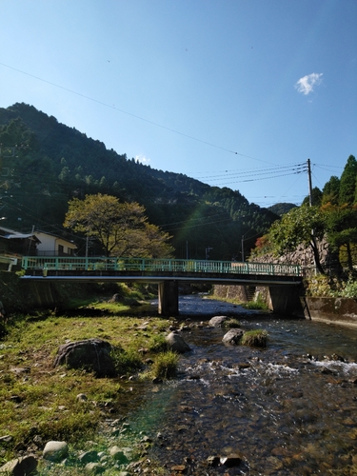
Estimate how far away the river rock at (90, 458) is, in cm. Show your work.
Endpoints: (78, 459), (97, 454)
True span: about 28.6 cm
Span in the image = sqrt((97 - 78)^2 + (459 - 454)^2) = 20 px
Focal length: about 290 px
Distance from the camera = focal length * true span / span in the image = 290 * 28.6 / 20 = 414.7 cm
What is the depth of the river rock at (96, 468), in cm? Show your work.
Endpoints: (84, 467), (104, 469)
True span: about 27.3 cm
Span in the image = sqrt((104 - 84)^2 + (469 - 467)^2) = 20 px
Distance from the camera = focal length * true span / span in the image = 290 * 27.3 / 20 = 395.9 cm
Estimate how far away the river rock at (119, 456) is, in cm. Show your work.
Endpoints: (113, 446), (122, 463)
True span: about 29.2 cm
Span in the image = sqrt((122 - 113)^2 + (463 - 446)^2) = 19 px
Distance from the camera = focal length * true span / span in the image = 290 * 29.2 / 19 = 445.7 cm
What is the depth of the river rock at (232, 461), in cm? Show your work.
Endpoints: (220, 463), (241, 459)
True span: about 33.3 cm
Span in the image = sqrt((241 - 220)^2 + (463 - 459)^2) = 21 px
Distance from the camera = focal length * true span / span in the image = 290 * 33.3 / 21 = 459.9 cm
